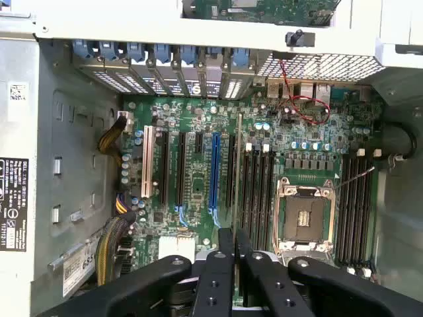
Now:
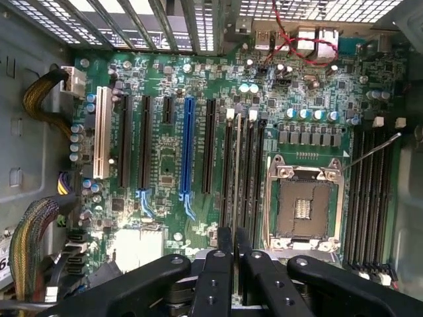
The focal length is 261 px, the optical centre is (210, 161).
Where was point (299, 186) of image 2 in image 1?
[301, 201]
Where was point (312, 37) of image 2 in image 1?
[311, 89]
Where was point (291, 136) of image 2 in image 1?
[295, 162]
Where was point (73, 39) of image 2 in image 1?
[126, 90]
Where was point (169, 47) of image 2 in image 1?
[199, 93]
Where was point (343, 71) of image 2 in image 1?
[334, 112]
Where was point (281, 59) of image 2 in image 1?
[286, 102]
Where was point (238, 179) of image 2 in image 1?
[254, 196]
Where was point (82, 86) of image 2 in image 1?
[131, 125]
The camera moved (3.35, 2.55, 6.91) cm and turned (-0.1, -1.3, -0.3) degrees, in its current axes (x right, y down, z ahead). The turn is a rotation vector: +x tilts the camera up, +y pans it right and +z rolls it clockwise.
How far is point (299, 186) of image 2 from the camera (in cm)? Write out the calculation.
Same point in image 1: (301, 201)
Lens distortion: small
Without the rotation = (301, 201) rotated by (0.1, 1.3, 0.3) degrees = (307, 201)
Parallax in y = 201 - 186 = 15 px
Pixels from centre = 201 - 161 = 40 px
Depth = (focal length * move down - pixels from centre * move ahead) / parallax = (261 * 2.55 - 40 * 6.91) / 15 = (665.55 - 276.4) / 15 = 389.15 / 15 = 25.9 cm
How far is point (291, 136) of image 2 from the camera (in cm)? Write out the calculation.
Same point in image 1: (295, 162)
Lens distortion: small
Without the rotation = (295, 162) rotated by (0.1, 1.3, 0.3) degrees = (302, 162)
Parallax in y = 162 - 136 = 26 px
Pixels from centre = 162 - 161 = 1 px
Depth = (focal length * move down - pixels from centre * move ahead) / parallax = (261 * 2.55 - 1 * 6.91) / 26 = (665.55 - 6.91) / 26 = 658.64 / 26 = 25.3 cm
